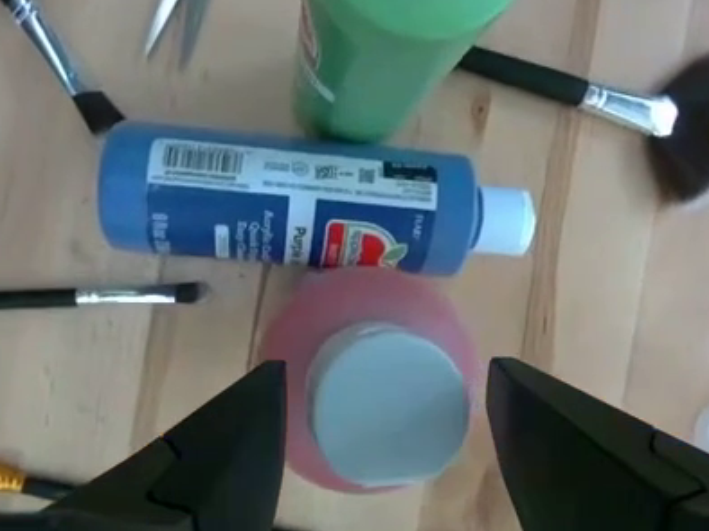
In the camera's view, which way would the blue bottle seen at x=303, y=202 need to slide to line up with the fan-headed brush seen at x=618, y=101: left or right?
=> right
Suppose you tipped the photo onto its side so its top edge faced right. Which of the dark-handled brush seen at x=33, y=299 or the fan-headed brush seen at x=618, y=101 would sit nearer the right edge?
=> the fan-headed brush
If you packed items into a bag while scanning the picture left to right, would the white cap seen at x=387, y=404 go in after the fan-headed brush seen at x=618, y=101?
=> no
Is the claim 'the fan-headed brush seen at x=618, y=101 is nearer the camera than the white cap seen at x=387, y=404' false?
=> yes
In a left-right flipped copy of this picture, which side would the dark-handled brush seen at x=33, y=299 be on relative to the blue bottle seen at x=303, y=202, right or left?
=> right
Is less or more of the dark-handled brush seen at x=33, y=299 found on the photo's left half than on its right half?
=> more
